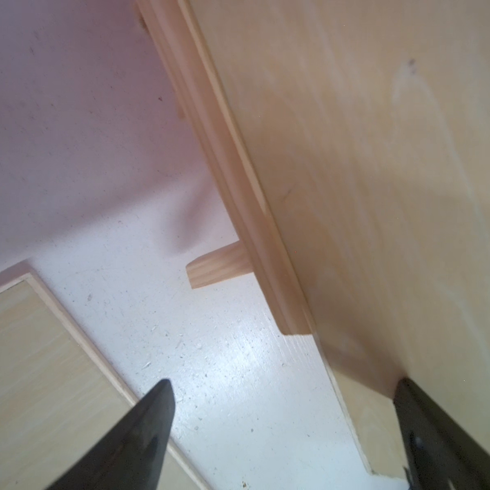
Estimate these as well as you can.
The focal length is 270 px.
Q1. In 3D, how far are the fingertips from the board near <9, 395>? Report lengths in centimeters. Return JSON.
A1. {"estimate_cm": 15.6}

